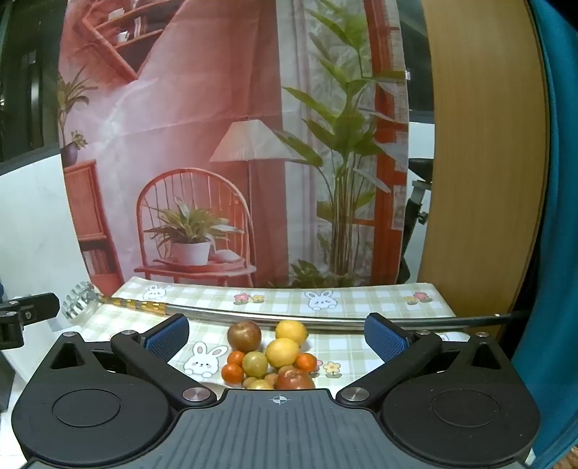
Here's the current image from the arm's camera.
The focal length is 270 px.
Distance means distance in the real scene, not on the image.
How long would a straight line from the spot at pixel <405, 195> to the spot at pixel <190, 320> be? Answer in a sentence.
The direct distance between the spot at pixel <405, 195> and the spot at pixel <190, 320> works out to 0.726 metres.
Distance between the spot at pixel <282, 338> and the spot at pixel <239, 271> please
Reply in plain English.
Straight-line distance, the spot at pixel <282, 338> to the spot at pixel <239, 271>: 0.481 metres.
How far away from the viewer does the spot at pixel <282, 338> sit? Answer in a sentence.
In this image, the depth of the spot at pixel <282, 338> is roughly 0.470 metres.
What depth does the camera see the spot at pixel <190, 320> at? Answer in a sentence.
The range from the camera to the spot at pixel <190, 320> is 0.601 metres.
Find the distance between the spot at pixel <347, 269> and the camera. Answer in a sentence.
The spot at pixel <347, 269> sits 0.892 metres from the camera.
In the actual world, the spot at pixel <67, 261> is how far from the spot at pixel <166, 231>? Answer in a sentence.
The actual distance between the spot at pixel <67, 261> and the spot at pixel <166, 231> is close to 0.827 metres.
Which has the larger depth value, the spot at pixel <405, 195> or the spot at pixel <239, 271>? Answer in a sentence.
Between the spot at pixel <405, 195> and the spot at pixel <239, 271>, the more distant from the lens is the spot at pixel <239, 271>.
